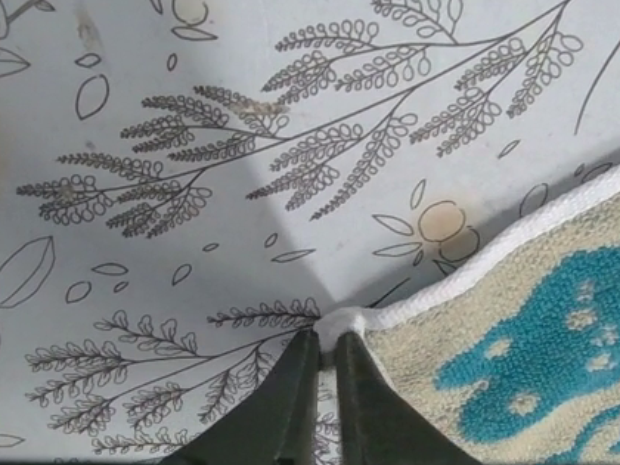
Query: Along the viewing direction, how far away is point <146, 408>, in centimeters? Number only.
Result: 15.2
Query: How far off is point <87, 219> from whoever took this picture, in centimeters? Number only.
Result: 12.6
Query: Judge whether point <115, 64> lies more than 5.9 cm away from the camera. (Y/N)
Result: Y
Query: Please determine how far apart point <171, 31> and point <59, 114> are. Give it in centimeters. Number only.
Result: 2.5
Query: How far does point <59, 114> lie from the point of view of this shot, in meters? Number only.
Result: 0.116
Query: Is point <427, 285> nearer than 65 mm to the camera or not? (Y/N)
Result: N
